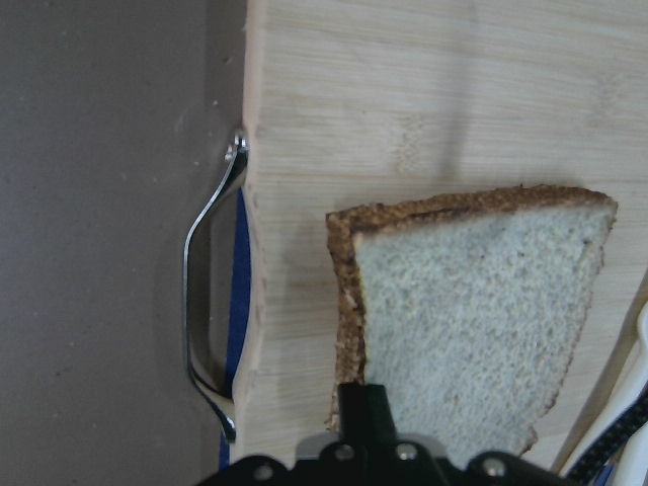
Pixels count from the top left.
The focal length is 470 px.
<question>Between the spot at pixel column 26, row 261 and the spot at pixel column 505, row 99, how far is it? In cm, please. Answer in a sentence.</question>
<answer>distance from the spot at pixel column 505, row 99 to the spot at pixel column 26, row 261 is roughly 15.6 centimeters</answer>
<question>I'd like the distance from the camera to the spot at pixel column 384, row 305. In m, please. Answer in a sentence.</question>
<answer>The spot at pixel column 384, row 305 sits 0.145 meters from the camera.</answer>
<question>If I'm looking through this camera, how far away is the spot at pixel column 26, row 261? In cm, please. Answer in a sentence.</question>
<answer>The estimated depth of the spot at pixel column 26, row 261 from the camera is 13.9 centimeters.</answer>
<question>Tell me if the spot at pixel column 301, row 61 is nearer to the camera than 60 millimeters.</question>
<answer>no</answer>
